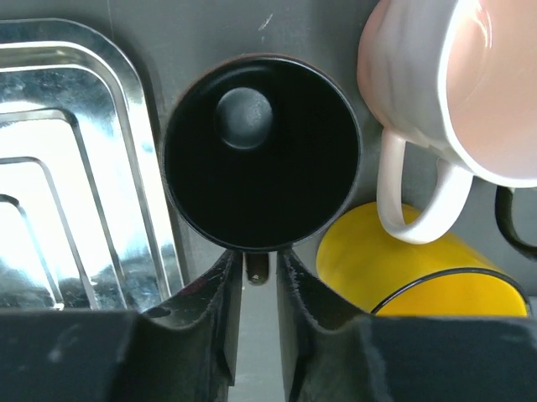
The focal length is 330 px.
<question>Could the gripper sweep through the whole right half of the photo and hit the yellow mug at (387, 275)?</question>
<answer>yes</answer>
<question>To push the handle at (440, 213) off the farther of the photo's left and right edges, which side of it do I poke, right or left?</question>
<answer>right</answer>
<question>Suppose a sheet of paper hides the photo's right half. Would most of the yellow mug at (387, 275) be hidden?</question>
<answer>yes</answer>
